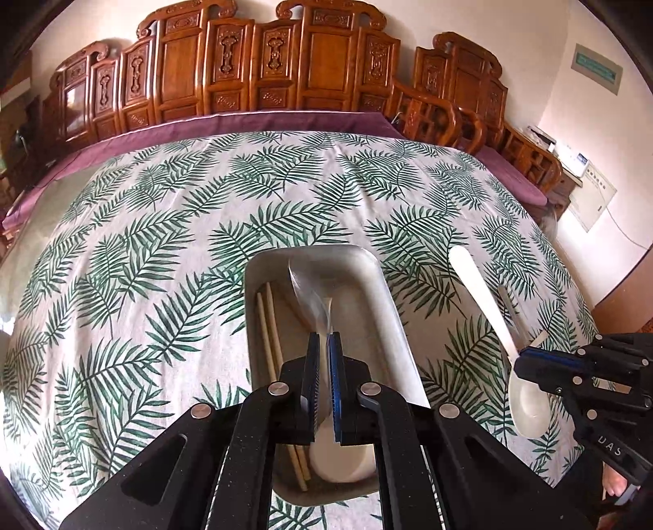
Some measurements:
For the spot at pixel (x=147, y=195) versus the spot at pixel (x=400, y=418), the deeper object is the spot at pixel (x=147, y=195).
From the viewpoint of this photo, the spot at pixel (x=284, y=244) is 0.303 m away.
The estimated depth of the spot at pixel (x=463, y=373) from the camera is 0.230 m.
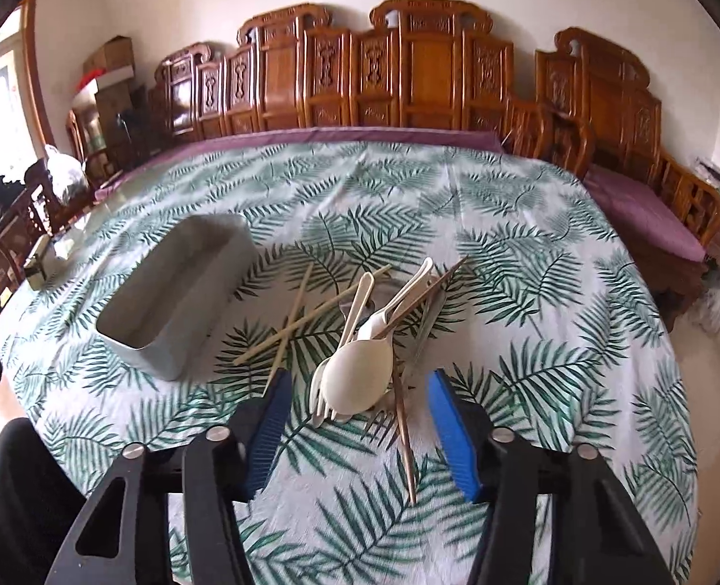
For the spot at pixel (x=541, y=435) versus the spot at pixel (x=172, y=180), the deeper object is the spot at pixel (x=172, y=180).
From the viewpoint of this photo, the spot at pixel (x=177, y=323) is 0.234 m away.
The estimated depth of the spot at pixel (x=438, y=63) from the camera is 0.966 m.
